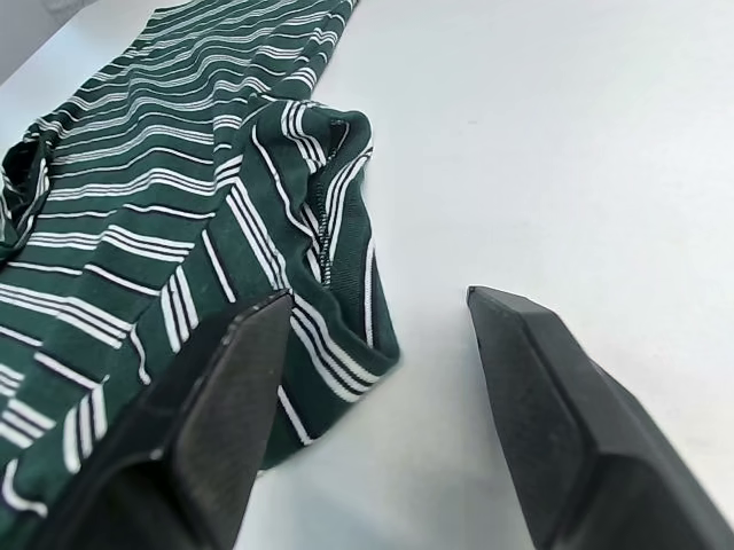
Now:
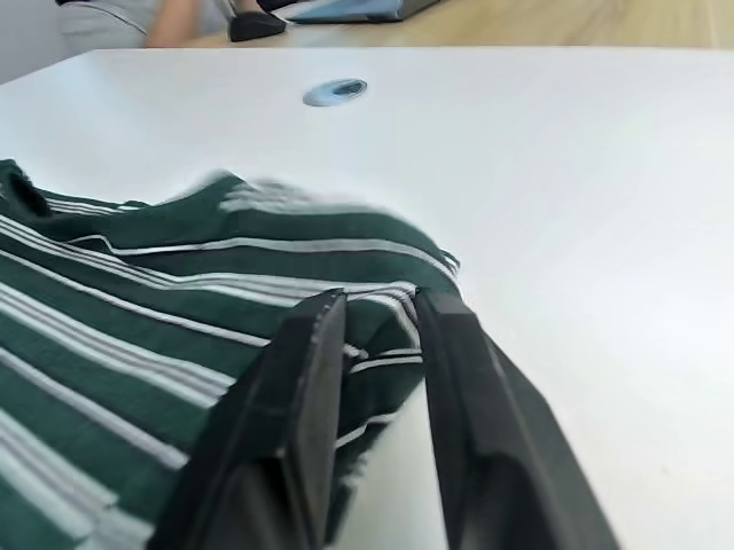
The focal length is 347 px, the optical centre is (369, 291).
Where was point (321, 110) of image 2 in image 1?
out of view
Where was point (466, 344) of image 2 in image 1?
on the gripper
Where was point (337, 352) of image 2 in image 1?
on the gripper
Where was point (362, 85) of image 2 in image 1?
out of view
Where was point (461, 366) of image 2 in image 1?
on the gripper
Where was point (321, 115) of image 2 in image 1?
out of view
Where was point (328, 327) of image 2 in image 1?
on the gripper
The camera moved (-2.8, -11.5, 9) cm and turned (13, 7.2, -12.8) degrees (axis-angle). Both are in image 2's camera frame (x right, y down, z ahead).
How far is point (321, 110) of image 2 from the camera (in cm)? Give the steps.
In image 1: out of view, so can't triangulate
Depth by eye ≈ 29.6 cm
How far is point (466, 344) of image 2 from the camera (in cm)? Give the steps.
In image 1: it moves with the camera, so can't triangulate
Depth by eye ≈ 6.7 cm
